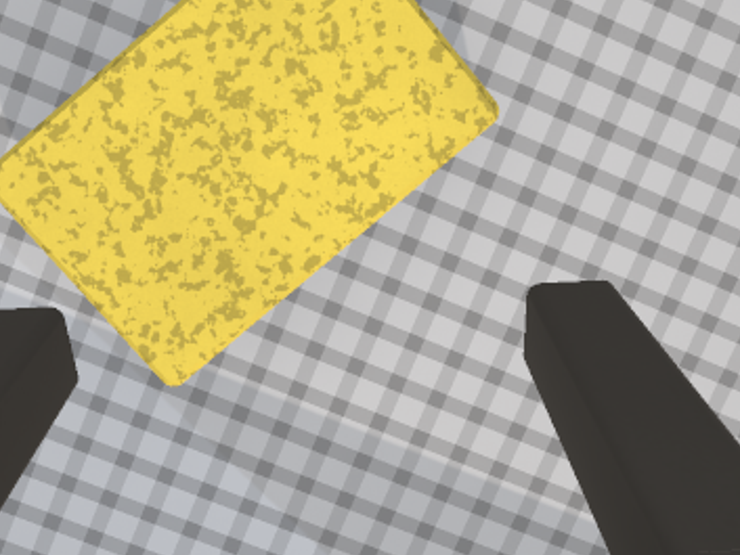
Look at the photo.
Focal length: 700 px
The sponge at pixel (244, 139) lies at roughly 0.172 m from the camera.
Between the spot at (202, 191) and the spot at (376, 327), the lens is nearest to the spot at (202, 191).
The sponge at pixel (244, 139) and the spot at (334, 438) are 0.095 m apart.
The distance from the camera to the spot at (284, 426) is 0.212 m.
From the look of it, the spot at (451, 503) is 0.218 m from the camera.
